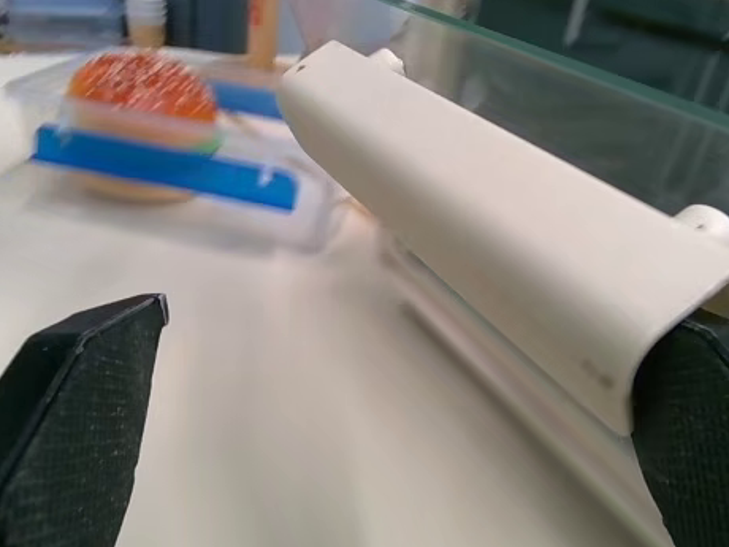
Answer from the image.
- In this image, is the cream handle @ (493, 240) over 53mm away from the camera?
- Yep.
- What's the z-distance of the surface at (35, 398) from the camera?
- Roughly 65mm.
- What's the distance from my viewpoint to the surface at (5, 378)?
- The depth is 68mm.
